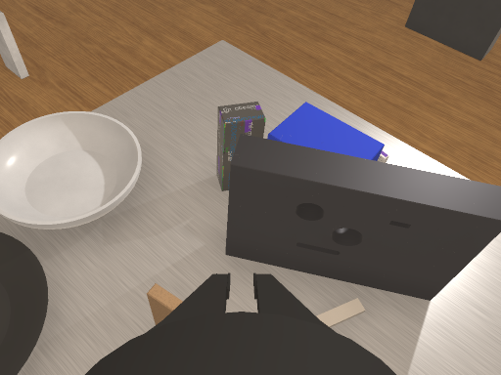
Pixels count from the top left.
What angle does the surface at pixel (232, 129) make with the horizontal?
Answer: 90°
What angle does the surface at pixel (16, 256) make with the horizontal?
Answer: 26°
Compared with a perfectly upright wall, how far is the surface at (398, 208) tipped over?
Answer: 0°
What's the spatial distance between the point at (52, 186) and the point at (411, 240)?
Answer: 34.3cm
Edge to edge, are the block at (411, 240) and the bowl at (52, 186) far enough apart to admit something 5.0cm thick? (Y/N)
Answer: Y
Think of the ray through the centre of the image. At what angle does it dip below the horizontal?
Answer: 51°
